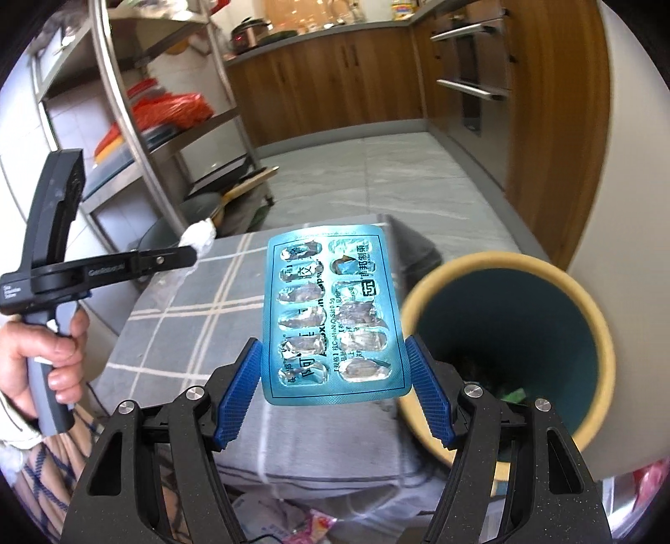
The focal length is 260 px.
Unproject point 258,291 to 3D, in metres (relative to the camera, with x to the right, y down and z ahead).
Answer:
(-0.115, 0.021, 0.374)

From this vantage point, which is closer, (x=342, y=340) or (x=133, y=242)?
(x=342, y=340)

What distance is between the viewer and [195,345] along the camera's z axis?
32.4 centimetres

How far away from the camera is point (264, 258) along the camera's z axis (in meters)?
0.43

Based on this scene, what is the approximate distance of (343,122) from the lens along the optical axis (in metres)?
1.44

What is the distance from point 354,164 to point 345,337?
125.1 centimetres

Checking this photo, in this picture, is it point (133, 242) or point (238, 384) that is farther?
point (133, 242)

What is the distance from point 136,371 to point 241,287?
235 millimetres

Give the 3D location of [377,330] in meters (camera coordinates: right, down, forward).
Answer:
(0.019, 0.024, 0.115)

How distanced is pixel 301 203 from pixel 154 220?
0.61m

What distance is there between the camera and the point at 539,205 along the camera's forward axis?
438 millimetres

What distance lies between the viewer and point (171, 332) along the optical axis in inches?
13.83

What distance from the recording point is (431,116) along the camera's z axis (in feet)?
3.98

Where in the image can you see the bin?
(595, 318)

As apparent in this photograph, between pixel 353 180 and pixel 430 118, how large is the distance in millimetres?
733

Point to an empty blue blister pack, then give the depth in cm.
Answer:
(335,310), 12.0 cm

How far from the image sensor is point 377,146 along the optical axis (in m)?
1.34

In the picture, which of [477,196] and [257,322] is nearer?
[257,322]

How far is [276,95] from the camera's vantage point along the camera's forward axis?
1.31 m
